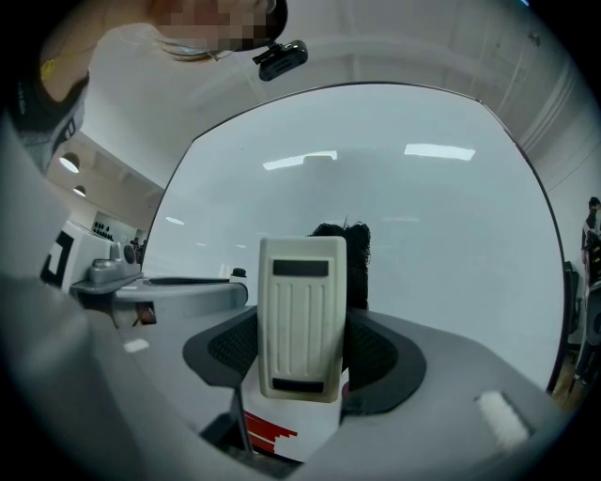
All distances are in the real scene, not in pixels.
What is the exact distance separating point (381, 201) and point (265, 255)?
0.555 feet

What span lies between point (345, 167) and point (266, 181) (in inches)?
5.49

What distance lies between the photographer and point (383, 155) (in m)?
0.192

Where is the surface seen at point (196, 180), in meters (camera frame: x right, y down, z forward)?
(-0.300, -0.167, 0.335)

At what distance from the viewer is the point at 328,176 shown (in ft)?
0.687

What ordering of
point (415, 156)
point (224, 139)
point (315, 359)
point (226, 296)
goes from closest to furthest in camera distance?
point (315, 359)
point (226, 296)
point (415, 156)
point (224, 139)

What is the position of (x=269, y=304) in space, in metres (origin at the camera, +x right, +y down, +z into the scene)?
(-0.017, 0.036, 0.073)

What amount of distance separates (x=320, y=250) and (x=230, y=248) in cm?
19.5

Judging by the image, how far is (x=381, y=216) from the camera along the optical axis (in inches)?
6.59

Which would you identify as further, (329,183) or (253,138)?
(253,138)

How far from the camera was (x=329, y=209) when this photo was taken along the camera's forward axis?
0.193m

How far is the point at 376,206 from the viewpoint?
0.173 meters

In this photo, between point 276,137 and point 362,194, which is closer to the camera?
point 362,194

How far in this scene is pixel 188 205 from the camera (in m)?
0.311

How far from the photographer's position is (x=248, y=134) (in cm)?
32.6

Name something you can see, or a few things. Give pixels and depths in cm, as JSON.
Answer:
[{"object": "eraser", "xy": [300, 314], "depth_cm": 7.2}, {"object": "board", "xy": [423, 206], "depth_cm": 15.3}]

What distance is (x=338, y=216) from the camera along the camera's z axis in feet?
0.607

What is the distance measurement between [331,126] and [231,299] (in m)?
0.342
